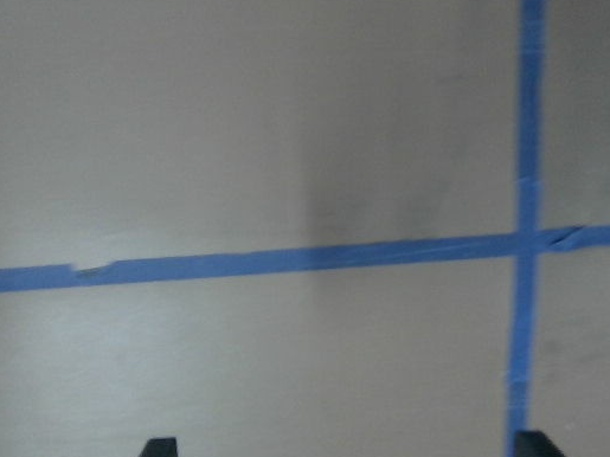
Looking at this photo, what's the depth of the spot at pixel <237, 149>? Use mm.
223
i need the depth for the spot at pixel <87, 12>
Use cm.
21.3
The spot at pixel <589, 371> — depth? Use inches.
9.5
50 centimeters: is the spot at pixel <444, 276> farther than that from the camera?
no
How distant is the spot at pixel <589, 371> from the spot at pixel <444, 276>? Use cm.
8.0
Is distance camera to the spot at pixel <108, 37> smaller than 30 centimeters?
yes
